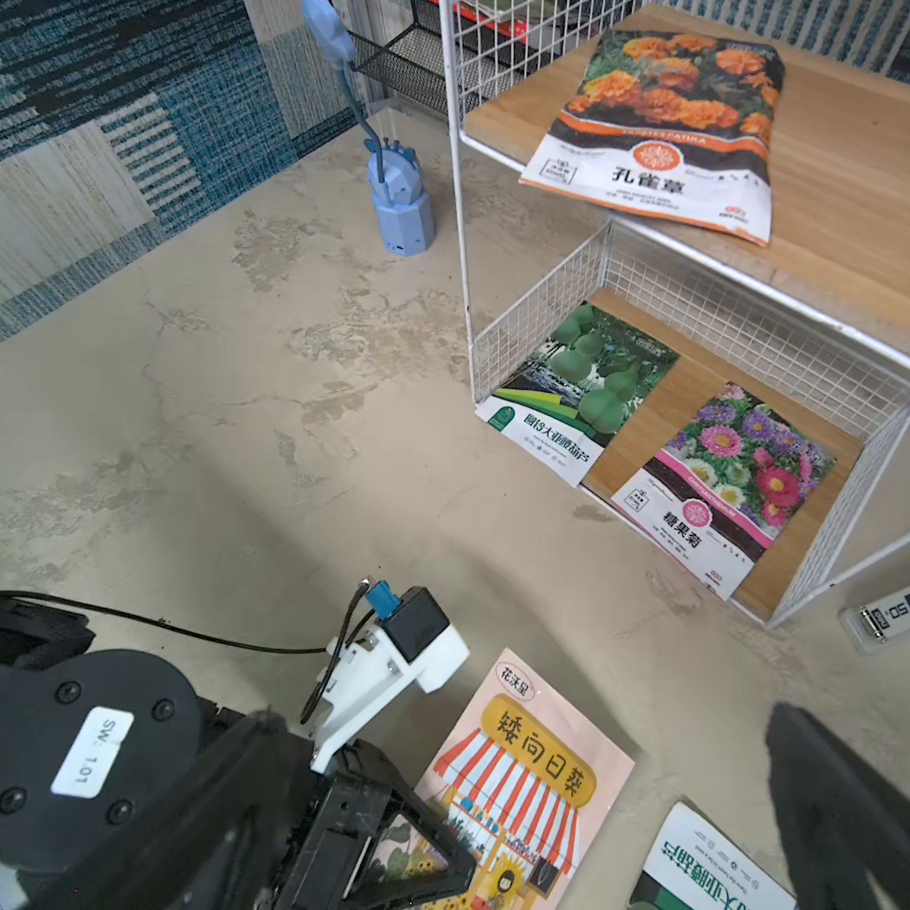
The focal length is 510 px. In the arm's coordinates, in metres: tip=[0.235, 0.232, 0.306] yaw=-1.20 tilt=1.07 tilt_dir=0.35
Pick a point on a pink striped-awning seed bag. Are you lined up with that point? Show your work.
Pink striped-awning seed bag: pixel (515, 779)
Where the gripper would land, going straight down: (512, 805)
Error right in the image ≈ 0.002 m
Error up in the image ≈ 0.013 m
Image right, in the arm's axes = (cos(yaw), sin(yaw)) = (cos(-1.20), sin(-1.20)) = (0.362, -0.932)
Image up, in the arm's axes = (-sin(yaw), cos(yaw)) = (0.932, 0.362)
Move = error right × image right + error up × image up = 0.002 × (0.362, -0.932) + 0.013 × (0.932, 0.362) = (0.013, 0.003) m
Goal = tip + move = (0.235, 0.232) + (0.013, 0.003) = (0.248, 0.235) m
Length of the move = √(0.013² + 0.003²) = 0.013 m
Lined up (within 0.02 m)? 0.013 < 0.02, so yes
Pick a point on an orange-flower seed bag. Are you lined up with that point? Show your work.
Orange-flower seed bag: pixel (666, 126)
Where the gripper would land, going straight down: (512, 805)
Error right in the image ≈ 0.070 m
Error up in the image ≈ 0.269 m
Image right, in the arm's axes = (cos(yaw), sin(yaw)) = (cos(-1.20), sin(-1.20)) = (0.362, -0.932)
Image up, in the arm's axes = (-sin(yaw), cos(yaw)) = (0.932, 0.362)
Move = error right × image right + error up × image up = 0.070 × (0.362, -0.932) + 0.269 × (0.932, 0.362) = (0.276, 0.032) m
Goal = tip + move = (0.235, 0.232) + (0.276, 0.032) = (0.511, 0.264) m
Length of the move = √(0.276² + 0.032²) = 0.278 m
Lined up (within 0.02 m)? 0.278 ≥ 0.02, so no
